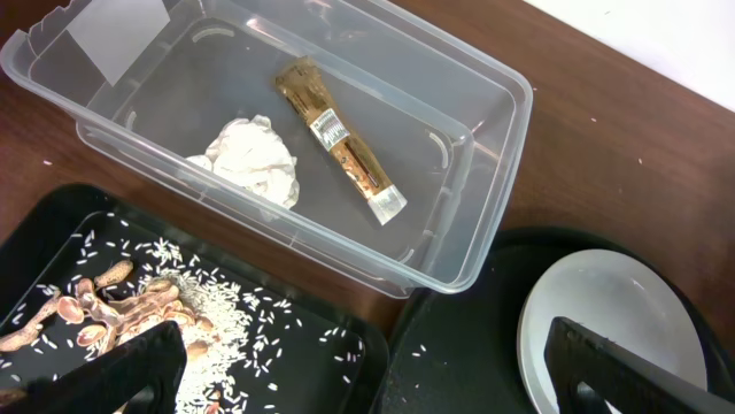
Is the black rectangular tray at [77, 211] still farther away than 8 cm along the line the tool tip is pointing?
yes

lateral offset of the black rectangular tray at [77, 211] from the gripper fingers, in cm?
left: 22.3

